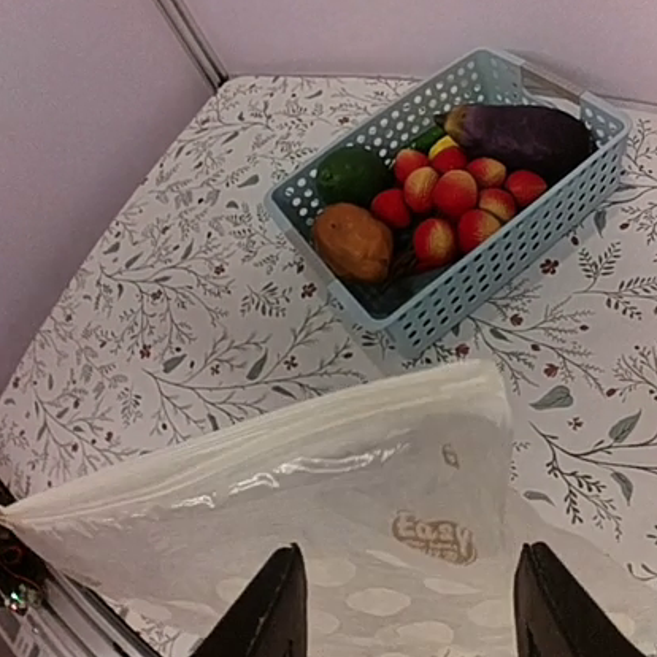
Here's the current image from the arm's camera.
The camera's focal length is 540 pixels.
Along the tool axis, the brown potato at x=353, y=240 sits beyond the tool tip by 36 cm.
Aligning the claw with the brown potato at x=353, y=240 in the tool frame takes 4 cm left and 6 cm down.
